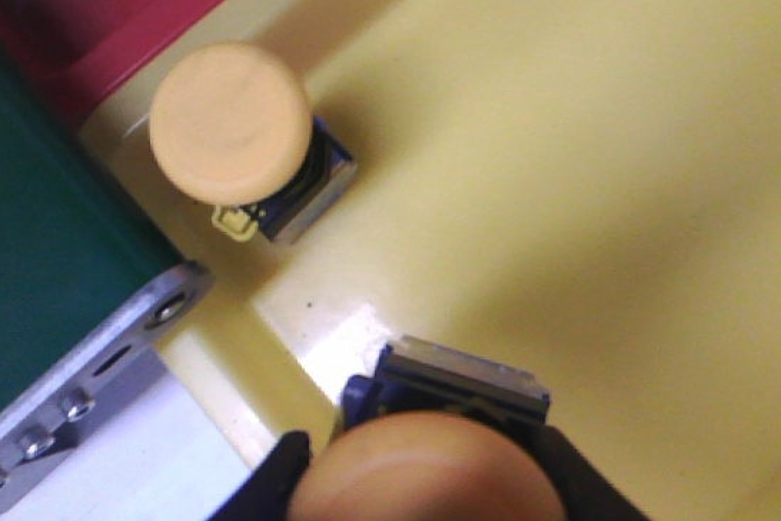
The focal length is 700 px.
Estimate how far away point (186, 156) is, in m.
0.17
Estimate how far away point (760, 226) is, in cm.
23.6
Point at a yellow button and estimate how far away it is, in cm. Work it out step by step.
Location: (229, 120)
Opposite edges: (231, 43), (231, 205)
Apparent span = 205 - 43 = 162 px
Real span ≈ 3.8 cm
Depth = focal length * real span / apparent span = 700 * 3.8 / 162 = 16.4 cm
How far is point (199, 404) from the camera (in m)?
0.21
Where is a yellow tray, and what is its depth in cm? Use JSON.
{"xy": [611, 196], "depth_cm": 23.8}
